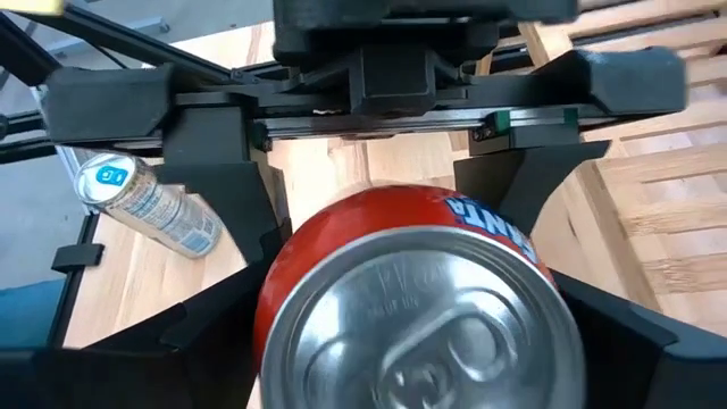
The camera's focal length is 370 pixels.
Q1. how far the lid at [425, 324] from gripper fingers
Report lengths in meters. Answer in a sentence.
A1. The distance from the fingertips to the lid at [425, 324] is 0.047m.

